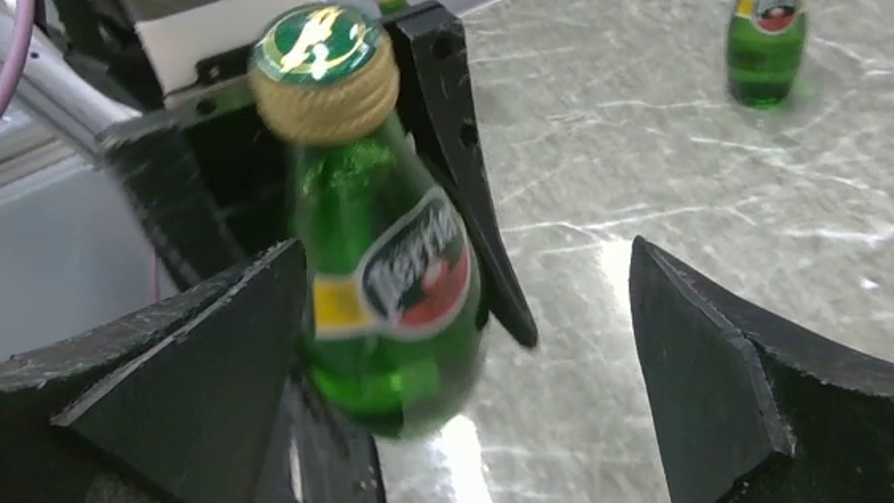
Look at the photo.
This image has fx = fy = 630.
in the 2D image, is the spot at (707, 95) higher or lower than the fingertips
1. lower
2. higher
2. higher
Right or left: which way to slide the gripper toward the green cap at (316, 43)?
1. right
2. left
2. left
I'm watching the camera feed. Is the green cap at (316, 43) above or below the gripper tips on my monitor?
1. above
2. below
1. above
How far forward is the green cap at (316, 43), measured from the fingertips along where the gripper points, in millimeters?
24mm
